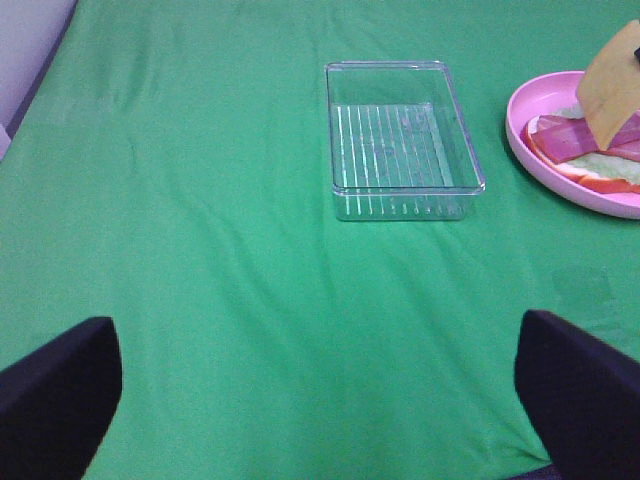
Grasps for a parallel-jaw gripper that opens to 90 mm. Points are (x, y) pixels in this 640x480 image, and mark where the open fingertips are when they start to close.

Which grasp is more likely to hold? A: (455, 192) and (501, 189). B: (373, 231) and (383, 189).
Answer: B

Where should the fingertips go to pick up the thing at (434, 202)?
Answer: [[321, 175], [342, 171]]

